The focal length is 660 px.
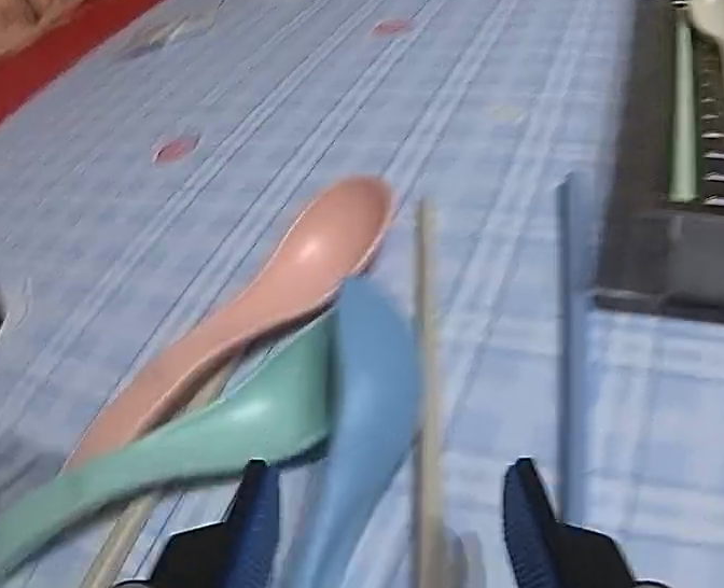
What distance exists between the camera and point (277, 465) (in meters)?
0.182

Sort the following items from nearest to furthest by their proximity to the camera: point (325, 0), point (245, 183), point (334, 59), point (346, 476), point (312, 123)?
point (346, 476), point (245, 183), point (312, 123), point (334, 59), point (325, 0)

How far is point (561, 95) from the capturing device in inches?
11.60

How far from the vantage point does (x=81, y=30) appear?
2.089 feet

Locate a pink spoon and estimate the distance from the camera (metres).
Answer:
[249,308], 0.213 metres

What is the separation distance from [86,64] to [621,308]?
1.677 feet

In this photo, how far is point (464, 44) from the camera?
36.0 centimetres

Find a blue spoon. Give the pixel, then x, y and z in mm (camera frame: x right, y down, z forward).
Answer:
[349,484], at (-3, 45, 153)

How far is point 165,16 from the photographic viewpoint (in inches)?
22.44

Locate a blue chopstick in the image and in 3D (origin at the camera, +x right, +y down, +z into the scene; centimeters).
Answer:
(570,344), at (6.1, 1.5, 18.7)

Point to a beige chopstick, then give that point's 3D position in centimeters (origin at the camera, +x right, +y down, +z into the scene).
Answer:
[430, 484], at (1.8, 4.9, 16.6)

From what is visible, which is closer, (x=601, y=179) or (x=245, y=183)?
(x=601, y=179)

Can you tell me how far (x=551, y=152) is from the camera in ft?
0.861

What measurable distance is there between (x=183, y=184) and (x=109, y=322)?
0.303ft

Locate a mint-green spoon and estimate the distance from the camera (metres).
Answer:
[177,462], 0.171 metres

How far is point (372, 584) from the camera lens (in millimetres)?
150

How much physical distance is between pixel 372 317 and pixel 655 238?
0.109 metres

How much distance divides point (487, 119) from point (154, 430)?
0.200m

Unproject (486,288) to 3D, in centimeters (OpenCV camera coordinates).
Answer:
(4.0, -0.2, 21.3)

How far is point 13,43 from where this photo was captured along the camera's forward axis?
0.681 m

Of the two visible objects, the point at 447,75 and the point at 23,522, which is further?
the point at 447,75

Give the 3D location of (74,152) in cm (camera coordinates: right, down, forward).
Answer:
(-18.1, -8.9, 38.4)
